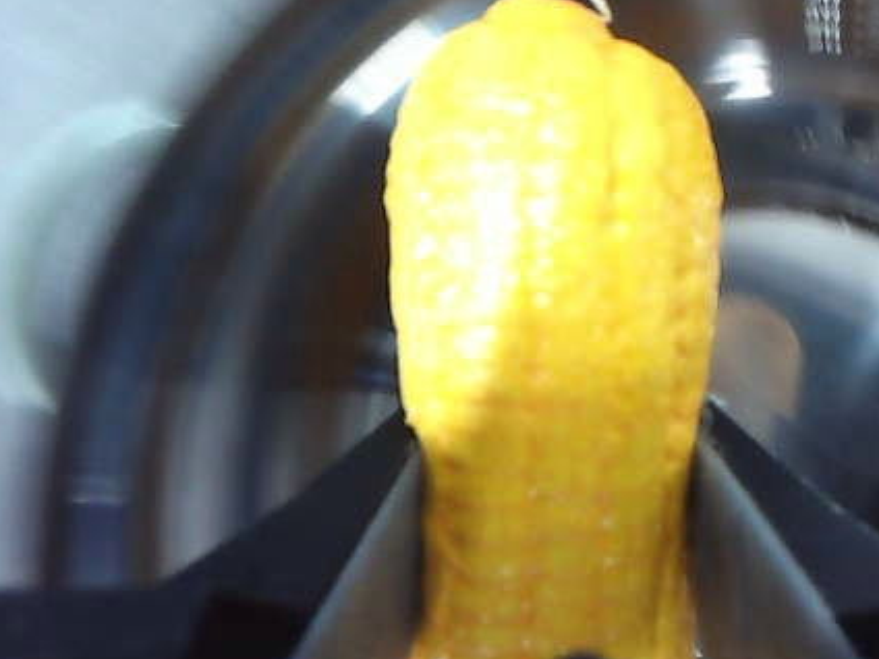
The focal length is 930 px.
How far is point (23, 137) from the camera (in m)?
0.37
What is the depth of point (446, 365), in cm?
10.5
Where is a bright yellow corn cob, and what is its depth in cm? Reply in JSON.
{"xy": [556, 179], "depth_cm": 10.2}
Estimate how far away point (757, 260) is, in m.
0.26
